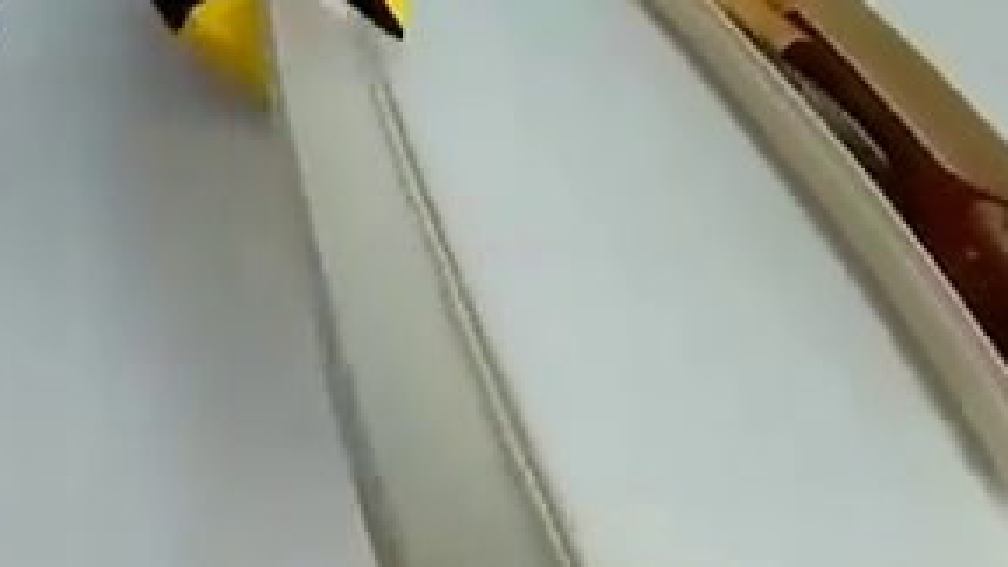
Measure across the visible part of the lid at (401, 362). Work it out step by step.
Physical size ≈ 3.5 cm
Edges: (332, 388), (480, 334)
Size in the image = √((480 − 332)² + (388 − 334)²) = 158 px
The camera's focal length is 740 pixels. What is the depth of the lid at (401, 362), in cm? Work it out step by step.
Depth = focal length × physical size ÷ size in the image = 740 × 3.5 ÷ 158 = 16.4 cm
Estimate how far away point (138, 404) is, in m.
0.18
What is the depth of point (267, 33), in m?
0.20
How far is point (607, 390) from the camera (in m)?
0.17
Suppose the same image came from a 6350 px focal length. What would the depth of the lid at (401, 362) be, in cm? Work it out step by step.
Depth = focal length × physical size ÷ size in the image = 6350 × 3.5 ÷ 158 = 140.7 cm
